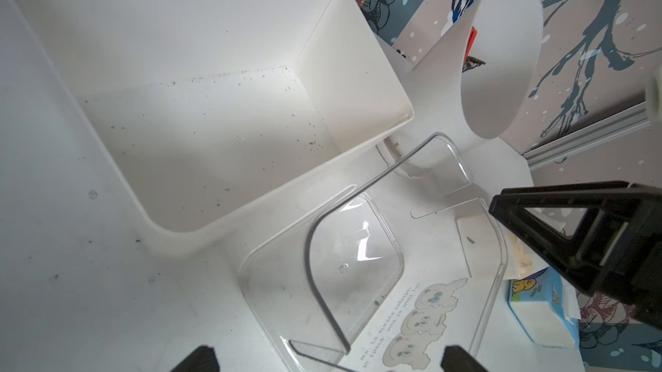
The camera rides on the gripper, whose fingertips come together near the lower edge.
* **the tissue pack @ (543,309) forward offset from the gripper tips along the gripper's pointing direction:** 8.4 in
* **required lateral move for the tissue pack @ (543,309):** Right
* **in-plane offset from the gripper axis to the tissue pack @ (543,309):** Right 12.8 in, down 7.9 in
